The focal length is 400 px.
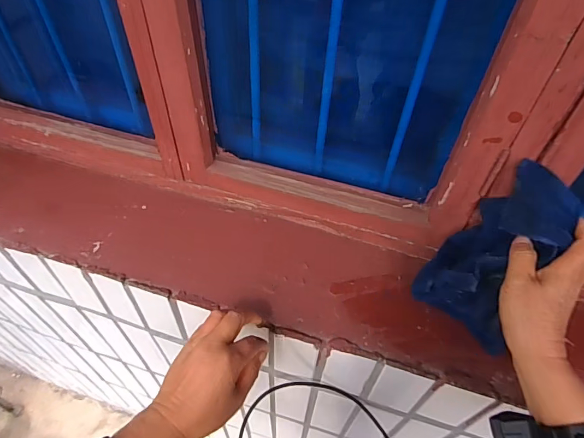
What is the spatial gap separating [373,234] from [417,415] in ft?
0.85

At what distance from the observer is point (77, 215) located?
0.60m

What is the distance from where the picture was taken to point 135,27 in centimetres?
43.7

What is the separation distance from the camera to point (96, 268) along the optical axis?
0.55 meters

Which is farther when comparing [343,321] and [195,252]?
[195,252]

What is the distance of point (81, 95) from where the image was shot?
617 mm

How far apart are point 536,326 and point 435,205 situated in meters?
0.19

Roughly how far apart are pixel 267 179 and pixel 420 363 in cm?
30.9

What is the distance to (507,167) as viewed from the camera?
16.61 inches

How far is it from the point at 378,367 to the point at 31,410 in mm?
1365

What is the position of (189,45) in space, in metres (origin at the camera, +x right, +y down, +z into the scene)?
(-0.112, -0.191, 0.442)

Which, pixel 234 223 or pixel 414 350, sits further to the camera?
pixel 234 223

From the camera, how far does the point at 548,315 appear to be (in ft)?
1.19

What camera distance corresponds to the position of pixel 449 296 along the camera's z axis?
1.582 ft

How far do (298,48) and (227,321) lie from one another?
1.208 feet

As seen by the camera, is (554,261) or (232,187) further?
(232,187)

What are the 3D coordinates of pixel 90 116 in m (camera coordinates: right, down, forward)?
(-0.317, -0.163, 0.639)

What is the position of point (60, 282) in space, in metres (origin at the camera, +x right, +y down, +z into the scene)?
(-0.340, 0.093, 0.599)

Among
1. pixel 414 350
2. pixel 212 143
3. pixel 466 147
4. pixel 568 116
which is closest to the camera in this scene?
pixel 568 116

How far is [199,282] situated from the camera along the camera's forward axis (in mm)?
545

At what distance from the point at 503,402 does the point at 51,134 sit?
2.367 ft

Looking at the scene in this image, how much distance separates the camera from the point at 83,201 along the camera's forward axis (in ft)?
2.05

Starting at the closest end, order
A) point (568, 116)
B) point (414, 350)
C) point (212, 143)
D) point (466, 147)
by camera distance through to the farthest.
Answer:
point (568, 116) → point (466, 147) → point (414, 350) → point (212, 143)
